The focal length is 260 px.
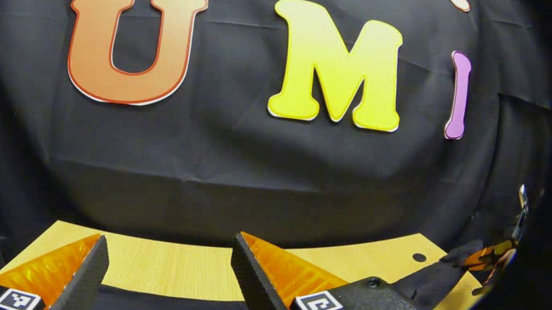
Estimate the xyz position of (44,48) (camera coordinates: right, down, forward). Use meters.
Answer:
(-0.452, -0.256, 0.324)

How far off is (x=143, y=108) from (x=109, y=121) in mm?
79

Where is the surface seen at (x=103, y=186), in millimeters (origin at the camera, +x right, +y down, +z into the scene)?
(-368, 88, 467)

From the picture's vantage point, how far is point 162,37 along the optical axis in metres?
0.418

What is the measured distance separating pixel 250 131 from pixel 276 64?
16.6 centimetres

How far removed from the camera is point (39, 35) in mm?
307

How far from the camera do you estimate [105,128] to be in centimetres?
43.0

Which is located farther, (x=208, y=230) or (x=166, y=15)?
(x=208, y=230)

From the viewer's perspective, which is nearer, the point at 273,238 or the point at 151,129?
the point at 151,129

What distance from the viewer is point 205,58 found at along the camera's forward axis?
0.454 metres

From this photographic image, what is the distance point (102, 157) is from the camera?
0.445m

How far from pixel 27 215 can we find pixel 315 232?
765 mm

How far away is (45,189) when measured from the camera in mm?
426

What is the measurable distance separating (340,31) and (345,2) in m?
0.098

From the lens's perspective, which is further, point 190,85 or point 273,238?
point 273,238

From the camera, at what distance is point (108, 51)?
15.29 inches

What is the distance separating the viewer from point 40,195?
42.5 centimetres

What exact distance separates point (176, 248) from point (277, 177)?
1.008ft

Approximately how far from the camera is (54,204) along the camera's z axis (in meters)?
0.449

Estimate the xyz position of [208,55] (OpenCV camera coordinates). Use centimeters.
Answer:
(-11.9, -22.0, 45.4)

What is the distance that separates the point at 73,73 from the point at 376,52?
0.690 metres
